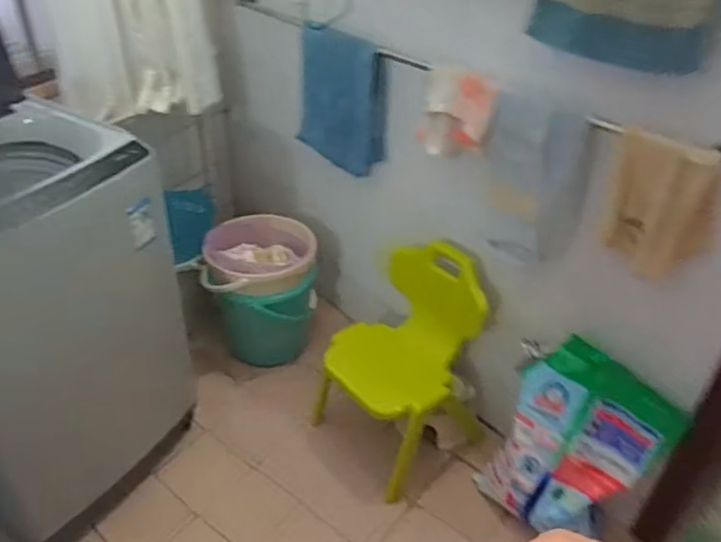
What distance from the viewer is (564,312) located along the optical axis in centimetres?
150.5

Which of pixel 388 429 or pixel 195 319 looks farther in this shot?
pixel 195 319

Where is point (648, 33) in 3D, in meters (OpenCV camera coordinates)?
(0.496, -0.410, 1.106)

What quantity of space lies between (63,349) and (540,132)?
123.3 centimetres

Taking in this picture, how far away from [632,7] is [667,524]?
1340mm

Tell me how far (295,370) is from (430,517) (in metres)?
0.65

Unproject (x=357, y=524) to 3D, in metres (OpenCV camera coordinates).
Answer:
(-0.009, 0.669, 1.612)

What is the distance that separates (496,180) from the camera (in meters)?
1.49

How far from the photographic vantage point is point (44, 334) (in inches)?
57.28

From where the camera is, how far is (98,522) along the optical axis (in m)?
1.52

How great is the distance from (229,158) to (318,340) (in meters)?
0.96

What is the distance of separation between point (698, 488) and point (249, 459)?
1.22m

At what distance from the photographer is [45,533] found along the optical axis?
1.44 m

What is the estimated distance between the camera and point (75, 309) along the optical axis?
1486 millimetres

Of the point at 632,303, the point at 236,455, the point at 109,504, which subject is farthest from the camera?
the point at 236,455

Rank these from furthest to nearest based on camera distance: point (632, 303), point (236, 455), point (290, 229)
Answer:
point (290, 229) → point (236, 455) → point (632, 303)

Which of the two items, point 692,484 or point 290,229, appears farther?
point 290,229

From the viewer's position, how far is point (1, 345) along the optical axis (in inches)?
54.79

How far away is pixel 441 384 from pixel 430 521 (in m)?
0.36

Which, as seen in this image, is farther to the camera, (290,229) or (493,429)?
(290,229)

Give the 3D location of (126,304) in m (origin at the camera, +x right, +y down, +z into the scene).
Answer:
(-0.605, 0.086, 1.540)

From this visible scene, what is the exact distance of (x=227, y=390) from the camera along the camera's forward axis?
77.44 inches

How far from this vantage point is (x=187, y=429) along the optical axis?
1830 mm
